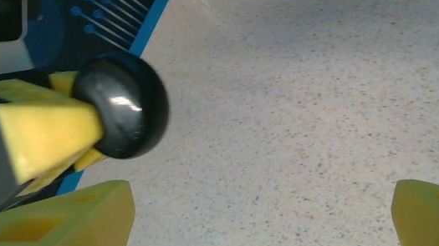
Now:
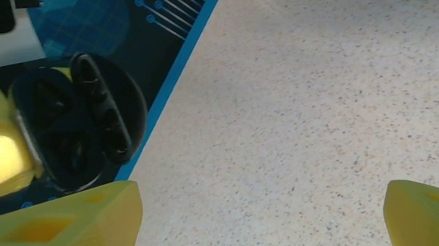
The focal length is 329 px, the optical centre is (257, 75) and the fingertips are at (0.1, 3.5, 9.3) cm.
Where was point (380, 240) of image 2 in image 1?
[350, 239]
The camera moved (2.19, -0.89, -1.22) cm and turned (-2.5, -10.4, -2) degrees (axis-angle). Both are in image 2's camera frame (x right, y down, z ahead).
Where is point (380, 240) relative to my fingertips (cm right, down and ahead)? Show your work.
Match in image 1: (350, 239)
Lens distortion: small
Corrected for the turn = (350, 239) rotated by (2.5, 10.4, 2) degrees = (410, 236)
Parallax in x = 410 − 380 = 30 px
Pixels from centre = 410 − 257 = 153 px
Depth = (focal length × move right − pixels from centre × move ahead) ÷ parallax = (329 × 2.19 − 153 × (-1.22)) ÷ 30 = (720.51 − (-186.66)) ÷ 30 = 907.17 ÷ 30 = 30.2 cm
Right of the camera ≈ 11.5 cm
Down from the camera ≈ 15.4 cm
Offset = (right, down, depth) − fingertips = (11.5, 15.4, 30.2) − (0.1, 3.5, 9.3) = (11.4, 11.9, 20.9) cm
Between the fingers? no
